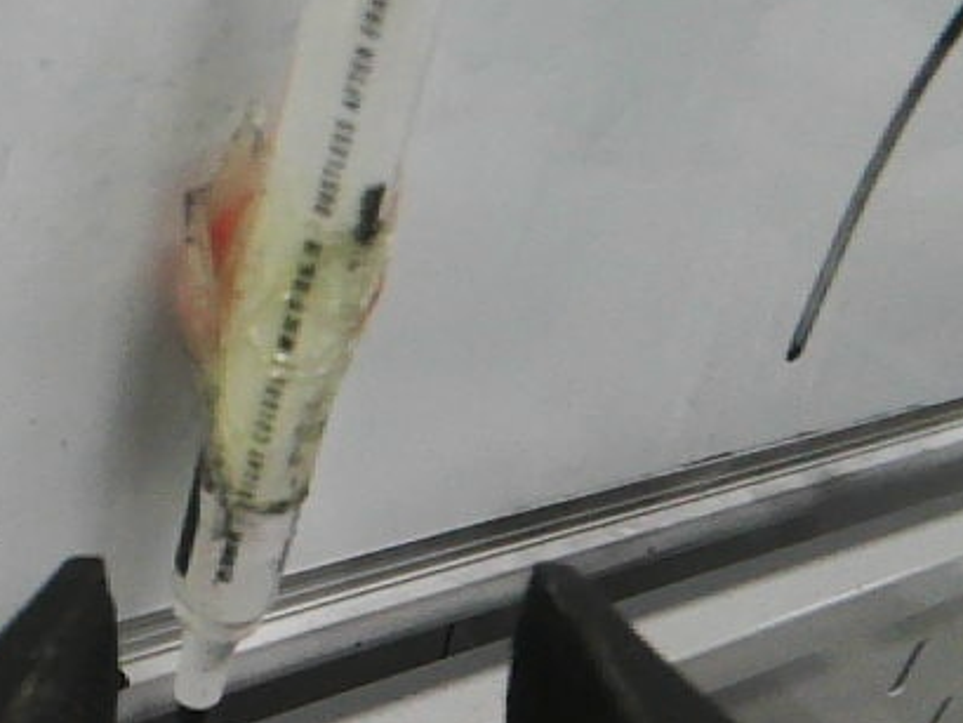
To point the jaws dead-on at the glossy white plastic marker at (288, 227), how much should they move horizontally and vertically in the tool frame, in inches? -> 0.1 in to the left, then 1.4 in up.
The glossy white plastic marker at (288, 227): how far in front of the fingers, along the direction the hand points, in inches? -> Approx. 1.0 in.
